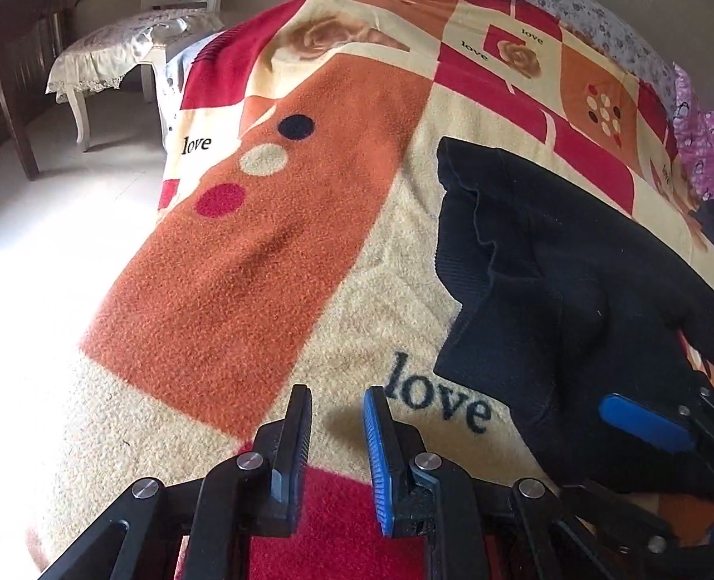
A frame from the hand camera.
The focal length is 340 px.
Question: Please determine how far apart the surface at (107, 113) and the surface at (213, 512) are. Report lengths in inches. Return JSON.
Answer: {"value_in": 70.2}

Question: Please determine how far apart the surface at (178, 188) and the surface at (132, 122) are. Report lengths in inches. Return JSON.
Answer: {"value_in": 46.5}

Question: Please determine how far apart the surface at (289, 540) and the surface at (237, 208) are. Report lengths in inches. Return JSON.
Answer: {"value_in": 6.8}

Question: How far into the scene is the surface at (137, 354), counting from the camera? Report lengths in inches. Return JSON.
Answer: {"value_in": 5.0}

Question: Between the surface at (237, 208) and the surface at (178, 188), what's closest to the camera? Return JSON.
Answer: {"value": "surface at (237, 208)"}

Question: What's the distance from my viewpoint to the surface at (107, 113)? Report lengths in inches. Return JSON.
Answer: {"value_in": 44.3}

